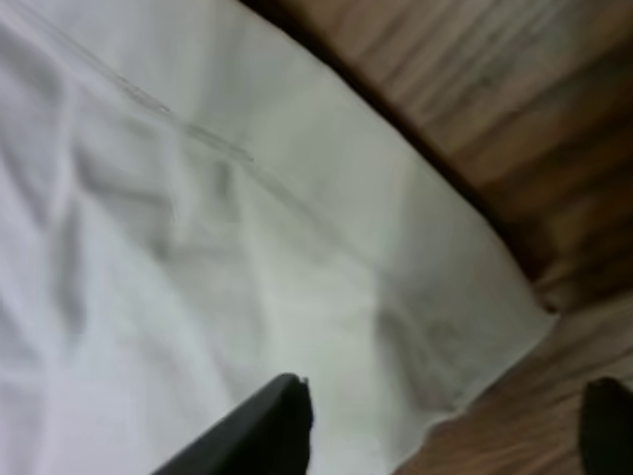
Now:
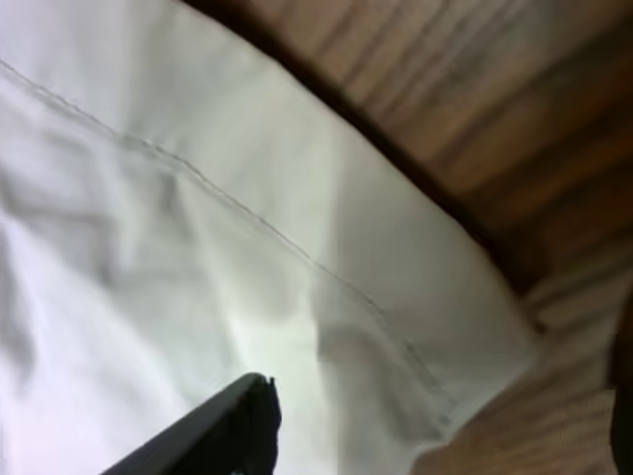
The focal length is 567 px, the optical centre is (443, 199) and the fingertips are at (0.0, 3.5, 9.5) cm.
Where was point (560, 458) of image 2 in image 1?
[559, 431]
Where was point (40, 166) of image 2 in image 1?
[116, 148]
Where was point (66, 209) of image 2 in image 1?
[133, 188]
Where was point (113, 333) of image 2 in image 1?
[160, 302]
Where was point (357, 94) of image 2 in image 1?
[394, 95]
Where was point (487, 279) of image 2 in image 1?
[505, 266]
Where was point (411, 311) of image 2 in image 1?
[434, 293]
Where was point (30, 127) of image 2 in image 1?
[110, 114]
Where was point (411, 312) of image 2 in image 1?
[434, 294]
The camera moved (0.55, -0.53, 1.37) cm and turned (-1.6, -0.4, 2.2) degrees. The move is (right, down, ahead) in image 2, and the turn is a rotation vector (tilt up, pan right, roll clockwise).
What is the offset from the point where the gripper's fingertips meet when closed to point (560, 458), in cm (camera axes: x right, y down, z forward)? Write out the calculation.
Same point in image 1: (559, 431)
Lens distortion: small
With the camera's turn undone = (559, 431) rotated by (1.6, 0.4, -2.2) degrees = (570, 408)
Disparity in y = 408 - 458 = -50 px
Pixels from centre = 408 - 199 = 209 px
Depth = (focal length · move down - pixels from centre · move ahead) / disparity = (567 · (-0.53) - 209 · 1.37) / (-50) = (-300.51 - 286.33) / (-50) = -586.84 / (-50) = 11.7 cm
Right of the camera = (x - centre x) · depth / focal length = (560 - 443) · 11.7 / 567 = 2.4 cm
Down from the camera = (y - centre y) · depth / focal length = (458 - 199) · 11.7 / 567 = 5.3 cm
Offset = (right, down, depth) - fingertips = (2.4, 5.3, 11.7) - (0.0, 3.5, 9.5) = (2.4, 1.8, 2.2) cm
Between the fingers? no
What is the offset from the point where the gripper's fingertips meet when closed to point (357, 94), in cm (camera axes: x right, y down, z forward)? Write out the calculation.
Same point in image 1: (394, 95)
Lens distortion: small
With the camera's turn undone = (394, 95) rotated by (1.6, 0.4, -2.2) degrees = (393, 81)
Disparity in x = 393 - 357 = 36 px
Pixels from centre = 393 - 443 = -50 px
Depth = (focal length · move right - pixels from centre · move ahead) / disparity = (567 · 0.55 - (-50) · 1.37) / 36 = (311.85 - (-68.5)) / 36 = 380.35 / 36 = 10.6 cm
Right of the camera = (x - centre x) · depth / focal length = (357 - 443) · 10.6 / 567 = -1.6 cm
Down from the camera = (y - centre y) · depth / focal length = (94 - 199) · 10.6 / 567 = -2.0 cm
Offset = (right, down, depth) - fingertips = (-1.6, -2.0, 10.6) - (0.0, 3.5, 9.5) = (-1.6, -5.5, 1.1) cm
Between the fingers? no
